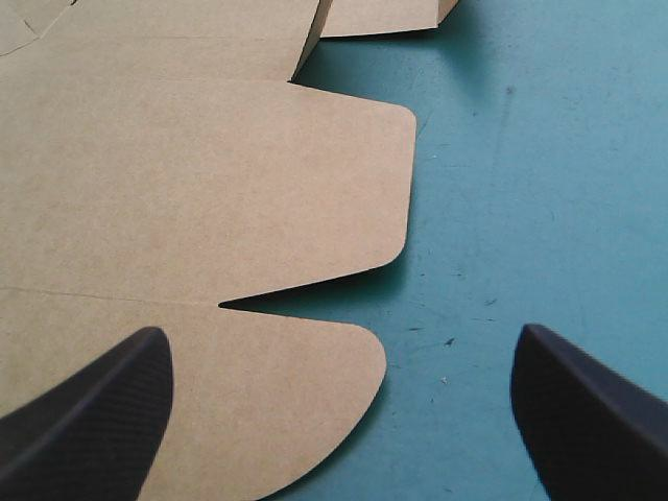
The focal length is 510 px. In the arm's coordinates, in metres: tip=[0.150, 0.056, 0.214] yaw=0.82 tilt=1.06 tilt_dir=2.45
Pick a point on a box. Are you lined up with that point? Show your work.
Box: at (187, 177)
Going straight down, the gripper lands at: (363, 498)
Gap right in the picture: about -0.116 m
Gap up in the picture: about 0.196 m
Picture right, in the arm's axes = (cos(yaw), sin(yaw)) = (cos(0.82), sin(0.82)) = (0.682, 0.731)
Picture up, in the arm's axes = (-sin(yaw), cos(yaw)) = (-0.731, 0.682)
Move = gap right * picture right + gap up * picture up = -0.116 * (0.682, 0.731) + 0.196 * (-0.731, 0.682) = (-0.222, 0.049) m
New position = tip + move = (0.150, 0.056) + (-0.222, 0.049) = (-0.072, 0.105) m
Distance to move = sqrt((-0.222)^2 + 0.049^2) = 0.227 m
Lined up (within 0.02 m)? 0.227 >= 0.02, so no
